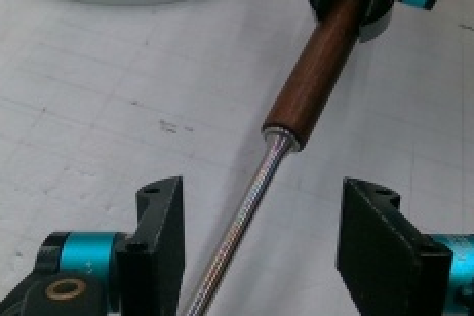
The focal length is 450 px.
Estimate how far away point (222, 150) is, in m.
0.199
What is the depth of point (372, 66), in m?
0.240
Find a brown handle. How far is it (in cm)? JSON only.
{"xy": [310, 81], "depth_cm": 15.9}
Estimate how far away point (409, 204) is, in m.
0.193
